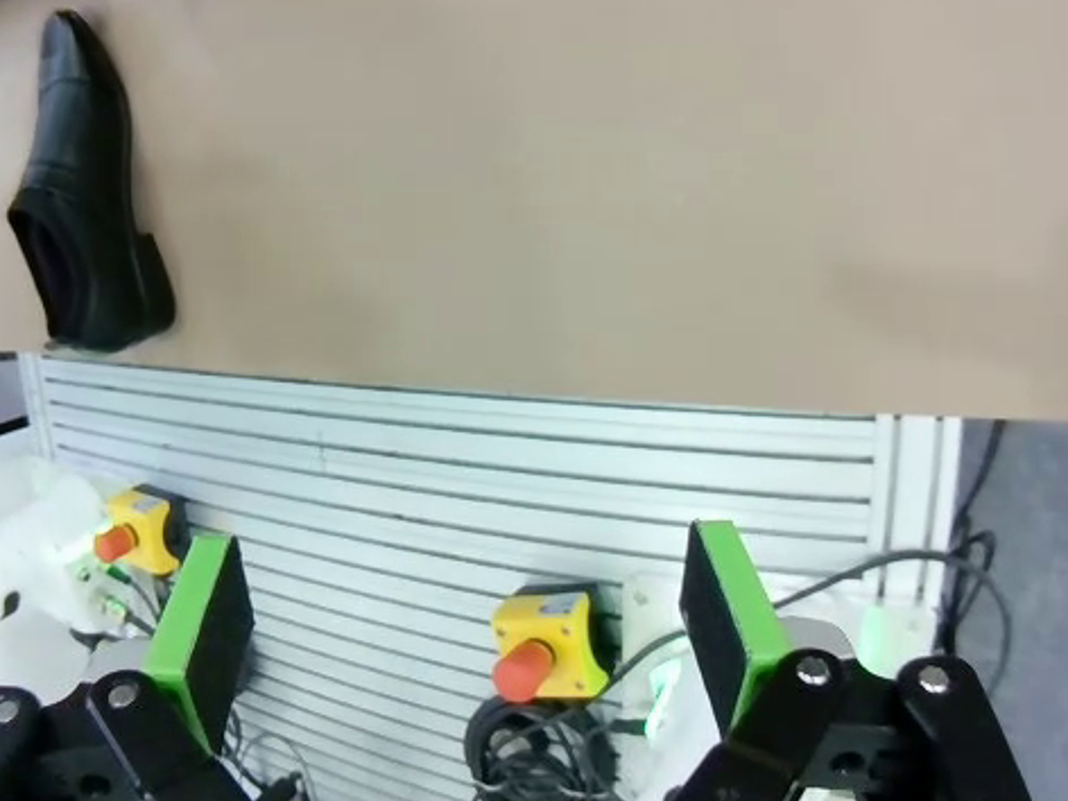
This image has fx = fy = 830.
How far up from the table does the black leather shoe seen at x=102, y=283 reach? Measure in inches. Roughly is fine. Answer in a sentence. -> It's 4 in tall.
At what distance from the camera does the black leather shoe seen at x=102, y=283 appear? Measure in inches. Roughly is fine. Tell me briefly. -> Around 21 in.
